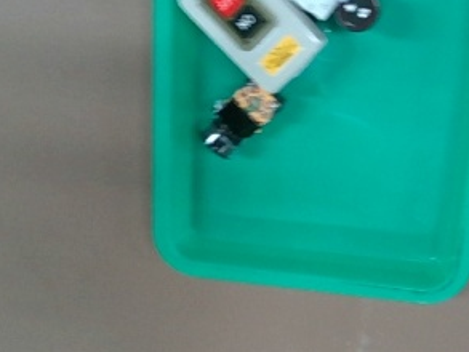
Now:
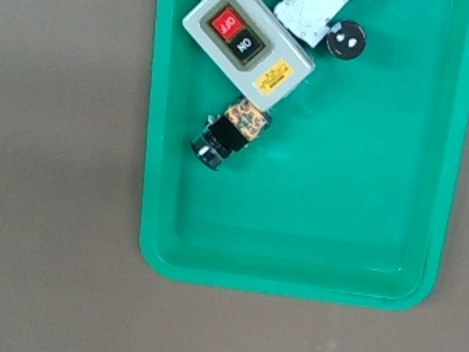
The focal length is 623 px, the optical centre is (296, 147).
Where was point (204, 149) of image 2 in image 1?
[213, 137]
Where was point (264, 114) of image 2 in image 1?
[276, 96]
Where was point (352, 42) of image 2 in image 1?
[365, 12]
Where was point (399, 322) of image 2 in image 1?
[435, 315]
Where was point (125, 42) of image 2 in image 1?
[127, 26]
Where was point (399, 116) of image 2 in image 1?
[424, 91]
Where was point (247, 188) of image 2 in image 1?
[263, 175]
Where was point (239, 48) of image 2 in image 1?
[240, 26]
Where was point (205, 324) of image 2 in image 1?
[229, 319]
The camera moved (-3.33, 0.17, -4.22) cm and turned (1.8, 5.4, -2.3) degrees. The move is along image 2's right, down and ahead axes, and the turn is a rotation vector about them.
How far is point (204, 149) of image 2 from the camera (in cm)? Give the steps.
In image 1: (213, 137)
Lens distortion: small
Corrected for the turn = (213, 137) rotated by (-1.8, -5.4, 2.3) degrees = (152, 152)
Shift in x = 152 − 204 = -52 px
Pixels from centre = 152 − 296 = -144 px
Depth = (focal length × move right − pixels from centre × move ahead) / shift = (623 × (-3.33) − (-144) × (-4.22)) / (-52) = (-2074.59 − 607.68) / (-52) = -2682.27 / (-52) = 51.6 cm
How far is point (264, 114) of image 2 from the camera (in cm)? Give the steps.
In image 1: (276, 96)
Lens distortion: small
Corrected for the turn = (276, 96) rotated by (-1.8, -5.4, 2.3) degrees = (219, 113)
Shift in x = 219 − 264 = -45 px
Pixels from centre = 219 − 296 = -77 px
Depth = (focal length × move right − pixels from centre × move ahead) / shift = (623 × (-3.33) − (-77) × (-4.22)) / (-45) = (-2074.59 − 324.94) / (-45) = -2399.53 / (-45) = 53.3 cm
